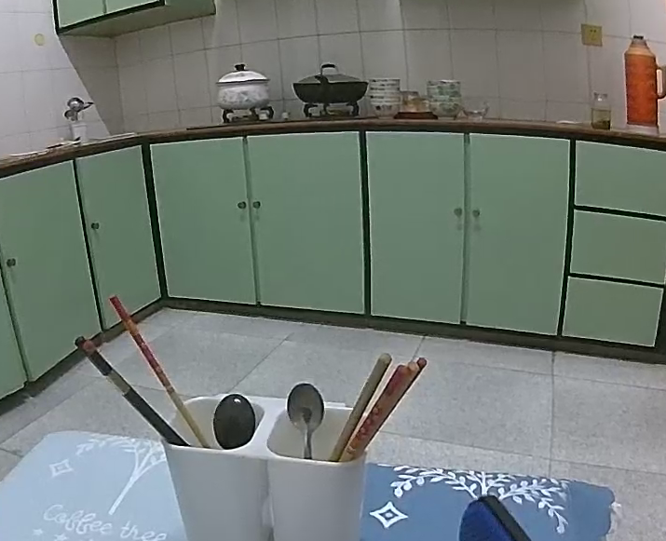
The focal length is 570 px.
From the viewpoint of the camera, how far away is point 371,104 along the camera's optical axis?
222.2cm

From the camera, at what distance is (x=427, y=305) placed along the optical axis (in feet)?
6.857

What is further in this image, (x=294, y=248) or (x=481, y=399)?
(x=294, y=248)

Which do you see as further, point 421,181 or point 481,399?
point 421,181

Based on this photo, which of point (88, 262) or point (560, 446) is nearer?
point (560, 446)

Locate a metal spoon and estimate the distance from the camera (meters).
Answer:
(305, 408), 0.423 meters

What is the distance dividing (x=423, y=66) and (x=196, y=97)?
3.719 ft

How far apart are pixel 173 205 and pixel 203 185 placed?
0.572 feet

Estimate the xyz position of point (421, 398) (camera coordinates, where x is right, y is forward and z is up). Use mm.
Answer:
(271, 1671, -376)

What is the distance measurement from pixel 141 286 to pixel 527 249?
154.3 cm

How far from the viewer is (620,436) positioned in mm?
1427

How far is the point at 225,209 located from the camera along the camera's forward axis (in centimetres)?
225.1

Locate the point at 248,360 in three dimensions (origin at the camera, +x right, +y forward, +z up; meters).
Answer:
(-0.293, 1.952, -0.313)

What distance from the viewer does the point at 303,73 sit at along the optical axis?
252.7 centimetres

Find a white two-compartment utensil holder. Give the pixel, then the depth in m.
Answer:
[268,504], 0.403 m

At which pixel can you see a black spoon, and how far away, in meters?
[235,418], 0.436 meters

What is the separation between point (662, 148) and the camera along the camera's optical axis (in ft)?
5.348

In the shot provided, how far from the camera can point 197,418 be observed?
17.11 inches

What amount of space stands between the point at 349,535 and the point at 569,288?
5.577ft

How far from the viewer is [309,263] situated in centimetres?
220.0
